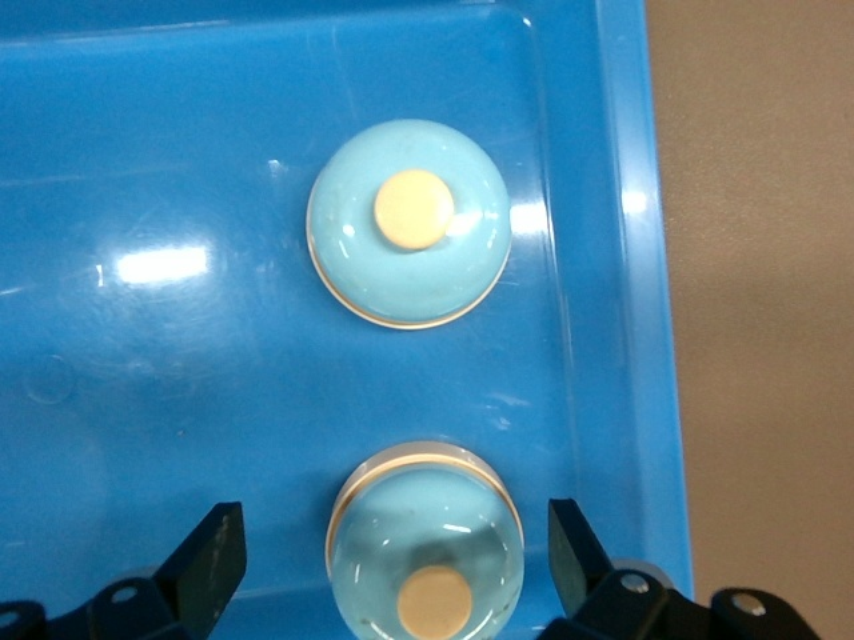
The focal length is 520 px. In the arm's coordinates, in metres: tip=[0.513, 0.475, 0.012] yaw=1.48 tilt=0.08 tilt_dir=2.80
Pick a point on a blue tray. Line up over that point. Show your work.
Blue tray: pixel (167, 126)
Where the gripper would land: (396, 509)
Offset right in the picture ≈ -0.073 m
Offset up in the picture ≈ 0.125 m
Picture right, in the arm's axes = (cos(yaw), sin(yaw)) = (cos(1.48), sin(1.48)) = (0.091, 0.996)
Picture up, in the arm's axes = (-sin(yaw), cos(yaw)) = (-0.996, 0.091)
Move = offset right × picture right + offset up × picture up = -0.073 × (0.091, 0.996) + 0.125 × (-0.996, 0.091) = (-0.131, -0.061) m
Goal = tip + move = (0.513, 0.475) + (-0.131, -0.061) = (0.382, 0.414) m
Length of the move = √((-0.131)² + (-0.061)²) = 0.145 m
Lined up already (within 0.02 m)? 0.145 ≥ 0.02, so no
